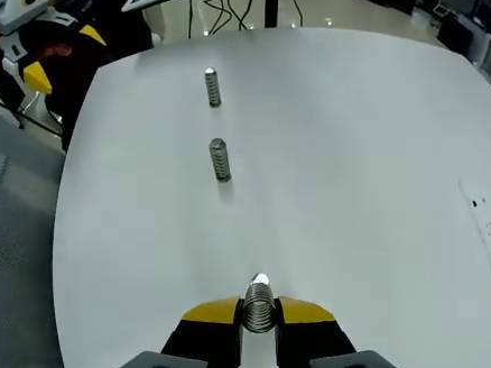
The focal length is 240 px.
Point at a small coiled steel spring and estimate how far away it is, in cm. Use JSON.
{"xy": [258, 311], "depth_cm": 10.8}
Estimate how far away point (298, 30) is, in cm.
42.9
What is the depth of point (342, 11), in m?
2.318
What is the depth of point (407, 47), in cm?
44.7
